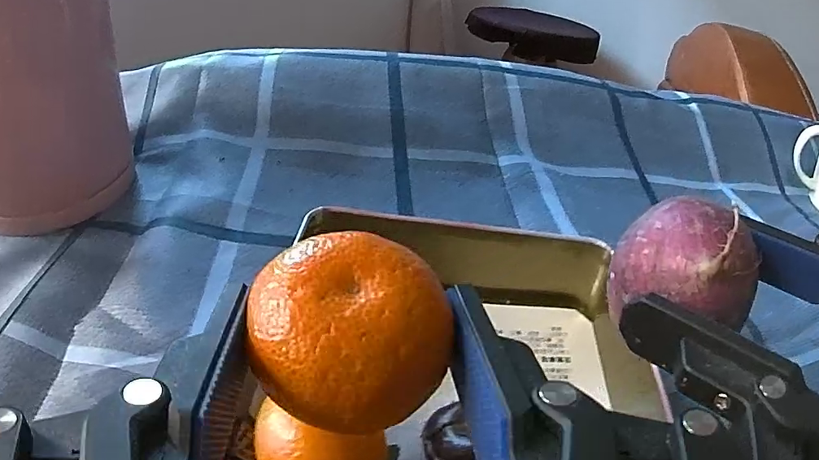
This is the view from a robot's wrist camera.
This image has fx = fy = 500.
> the orange @ (x=346, y=319) broader than 5.8 cm
No
> hey which is further back, the orange @ (x=346, y=319) or the pink kettle
The pink kettle
